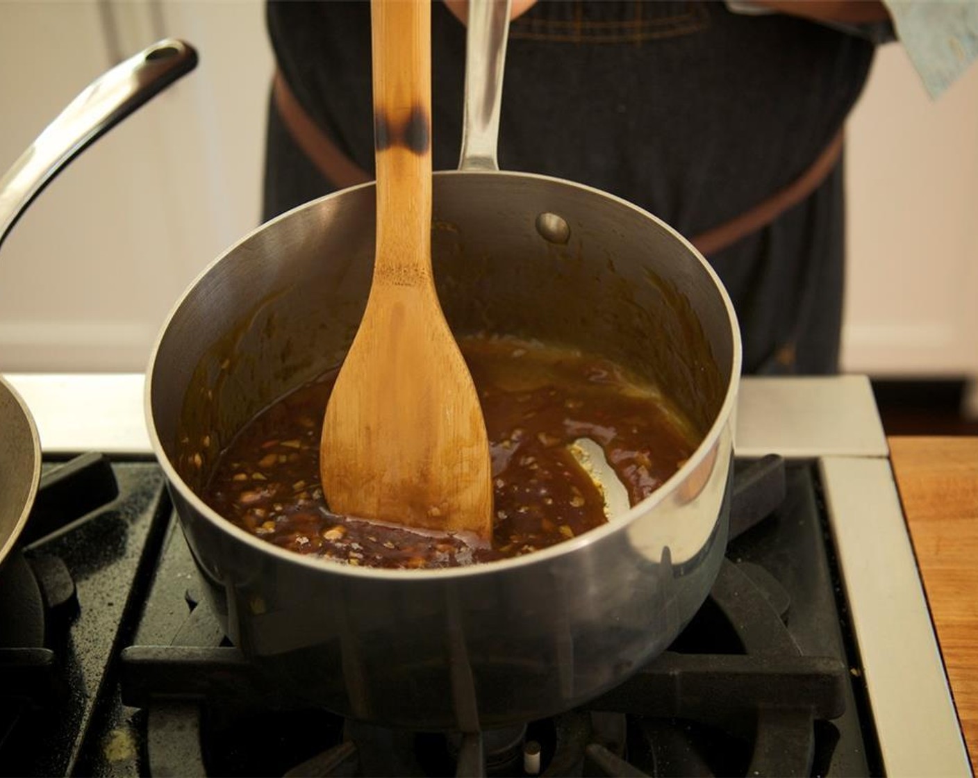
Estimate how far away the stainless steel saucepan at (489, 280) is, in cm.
57.9
